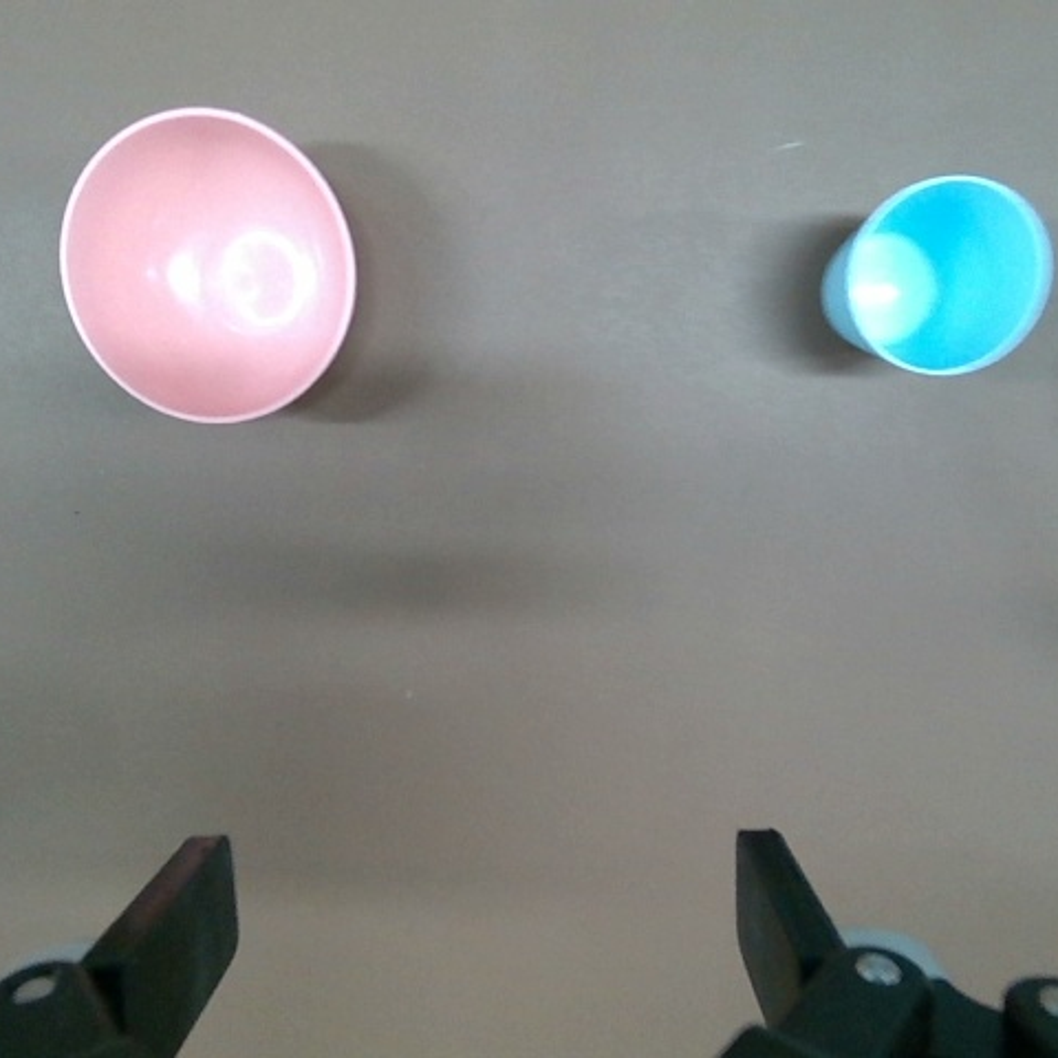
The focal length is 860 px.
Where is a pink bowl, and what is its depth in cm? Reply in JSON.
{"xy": [203, 236], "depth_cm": 40.5}
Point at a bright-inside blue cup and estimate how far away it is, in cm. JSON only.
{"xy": [940, 285], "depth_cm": 40.3}
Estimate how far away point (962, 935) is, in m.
0.485
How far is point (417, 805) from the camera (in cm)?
48.4
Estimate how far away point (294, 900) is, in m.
0.502
